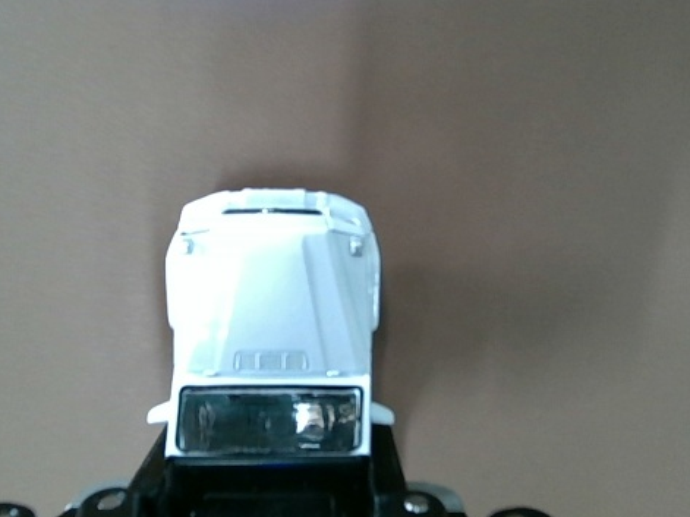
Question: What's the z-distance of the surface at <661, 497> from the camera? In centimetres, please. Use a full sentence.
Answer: The camera is separated from the surface at <661, 497> by 18.8cm.

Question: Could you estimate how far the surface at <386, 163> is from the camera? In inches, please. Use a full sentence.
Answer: From where the picture was taken, the surface at <386, 163> is about 6.2in away.

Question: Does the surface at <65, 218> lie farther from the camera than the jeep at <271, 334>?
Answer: Yes

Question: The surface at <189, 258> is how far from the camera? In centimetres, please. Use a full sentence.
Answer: Seen from the camera, the surface at <189, 258> lies at a depth of 12.8cm.

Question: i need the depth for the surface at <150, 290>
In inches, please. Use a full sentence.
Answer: The surface at <150, 290> has a depth from the camera of 6.5in.

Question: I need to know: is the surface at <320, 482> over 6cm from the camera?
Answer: Yes

